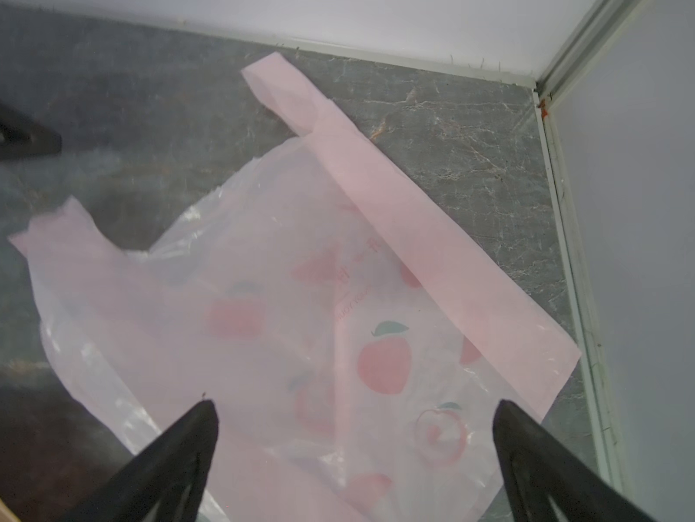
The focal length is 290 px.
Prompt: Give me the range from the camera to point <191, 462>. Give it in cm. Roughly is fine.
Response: That's 8 cm.

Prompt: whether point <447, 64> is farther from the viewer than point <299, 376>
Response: yes

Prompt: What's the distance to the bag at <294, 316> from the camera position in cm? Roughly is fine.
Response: Depth: 29 cm.

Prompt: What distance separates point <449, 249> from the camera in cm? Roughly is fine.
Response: Roughly 33 cm.

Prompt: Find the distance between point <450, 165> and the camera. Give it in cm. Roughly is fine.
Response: Looks like 36 cm.

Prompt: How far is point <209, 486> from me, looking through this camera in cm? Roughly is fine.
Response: 24 cm, roughly.

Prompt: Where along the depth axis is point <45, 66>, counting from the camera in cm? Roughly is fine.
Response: Point <45, 66> sits about 36 cm away.

